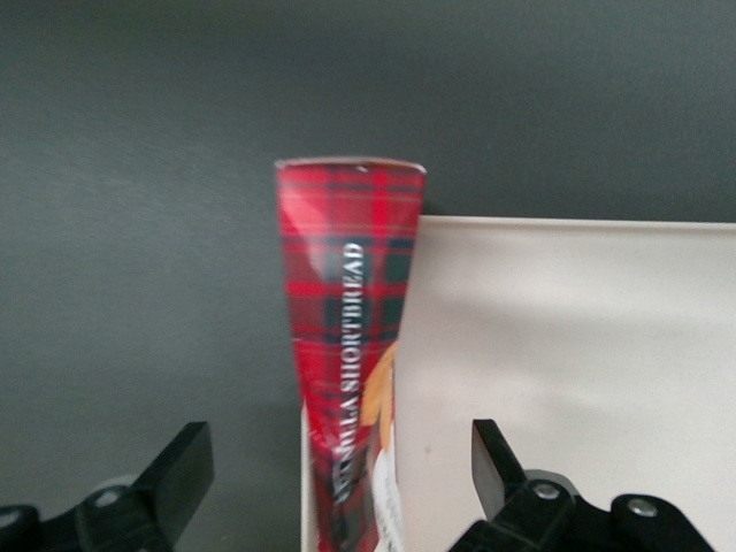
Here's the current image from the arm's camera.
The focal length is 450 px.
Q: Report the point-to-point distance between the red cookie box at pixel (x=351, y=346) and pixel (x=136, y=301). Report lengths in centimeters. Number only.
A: 17.3
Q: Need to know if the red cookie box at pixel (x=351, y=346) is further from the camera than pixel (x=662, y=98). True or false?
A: False.
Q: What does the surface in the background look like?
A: It is a plain, dark grey surface.
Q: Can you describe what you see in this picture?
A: I see a red tartan package labelled as shortbread standing at the edge of a cream-coloured tray or box, with two black gripper fingers at the bottom of the view.
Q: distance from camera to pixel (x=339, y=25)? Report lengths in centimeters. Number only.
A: 23.8
